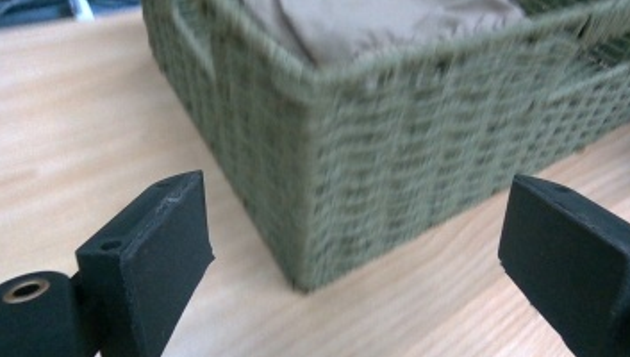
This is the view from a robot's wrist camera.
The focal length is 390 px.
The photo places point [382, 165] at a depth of 15.8 cm.
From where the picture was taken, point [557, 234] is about 7.9 cm away.
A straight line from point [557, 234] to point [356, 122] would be 7.1 cm long.
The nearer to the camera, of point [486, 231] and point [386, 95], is point [386, 95].
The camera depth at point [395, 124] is 14.4 cm.
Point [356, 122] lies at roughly 13.1 cm from the camera.
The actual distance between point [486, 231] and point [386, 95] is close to 14.1 cm.
